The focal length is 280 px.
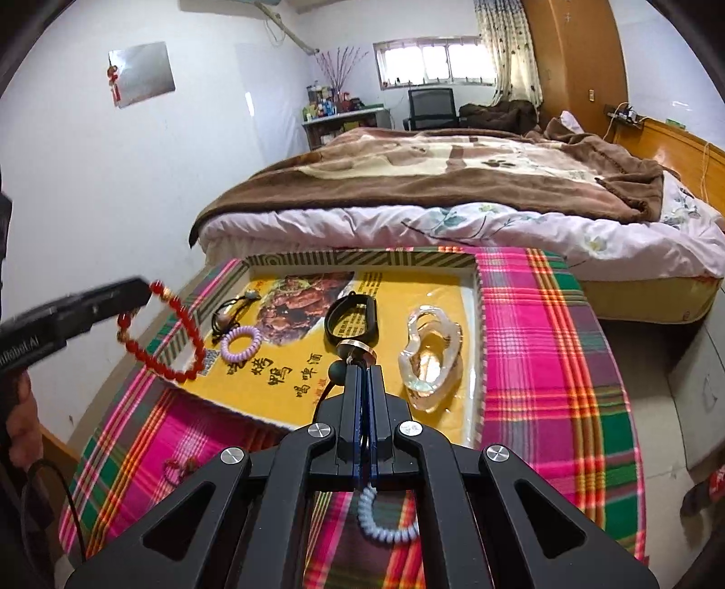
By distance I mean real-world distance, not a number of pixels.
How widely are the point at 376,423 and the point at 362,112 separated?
2646mm

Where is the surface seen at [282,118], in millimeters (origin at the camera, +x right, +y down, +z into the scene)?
(-664, -1589, 1936)

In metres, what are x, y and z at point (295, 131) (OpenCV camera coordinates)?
(-0.589, -1.560, 2.119)

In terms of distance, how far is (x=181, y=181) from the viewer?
1.217 metres

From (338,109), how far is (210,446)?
114.17 inches

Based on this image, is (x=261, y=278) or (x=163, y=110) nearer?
(x=261, y=278)

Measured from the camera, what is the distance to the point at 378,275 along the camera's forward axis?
0.350 m

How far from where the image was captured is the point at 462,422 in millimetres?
190

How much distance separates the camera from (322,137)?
7.672 feet

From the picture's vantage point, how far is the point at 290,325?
1.010ft

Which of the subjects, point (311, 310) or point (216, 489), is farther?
point (311, 310)

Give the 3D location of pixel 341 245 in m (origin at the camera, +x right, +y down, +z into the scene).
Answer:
(-0.047, -0.145, 0.682)

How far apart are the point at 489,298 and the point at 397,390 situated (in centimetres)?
15.2

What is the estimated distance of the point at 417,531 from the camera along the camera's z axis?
0.128 metres

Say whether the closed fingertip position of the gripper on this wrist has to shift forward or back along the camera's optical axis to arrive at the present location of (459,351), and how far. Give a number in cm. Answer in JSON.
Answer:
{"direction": "forward", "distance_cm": 6.4}

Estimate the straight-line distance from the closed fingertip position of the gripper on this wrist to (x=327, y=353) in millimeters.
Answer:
142

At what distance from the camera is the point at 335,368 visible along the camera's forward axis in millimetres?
133

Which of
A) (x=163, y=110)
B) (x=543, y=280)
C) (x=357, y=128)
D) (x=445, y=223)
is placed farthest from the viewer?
(x=357, y=128)

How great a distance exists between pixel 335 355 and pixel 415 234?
412 millimetres

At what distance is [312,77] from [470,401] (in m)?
3.180

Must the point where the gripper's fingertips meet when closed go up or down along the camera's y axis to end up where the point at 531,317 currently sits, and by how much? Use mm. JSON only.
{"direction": "up", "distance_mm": 22}

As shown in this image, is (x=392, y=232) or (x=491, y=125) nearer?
(x=392, y=232)

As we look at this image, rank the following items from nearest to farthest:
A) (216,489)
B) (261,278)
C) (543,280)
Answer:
(216,489) < (543,280) < (261,278)

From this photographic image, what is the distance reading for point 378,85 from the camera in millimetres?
2120

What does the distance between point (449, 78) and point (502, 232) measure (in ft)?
8.227

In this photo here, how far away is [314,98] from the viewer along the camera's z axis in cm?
221.1

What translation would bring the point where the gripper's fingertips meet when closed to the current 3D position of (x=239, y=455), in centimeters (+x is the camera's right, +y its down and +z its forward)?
(-3.5, 0.5, -6.5)
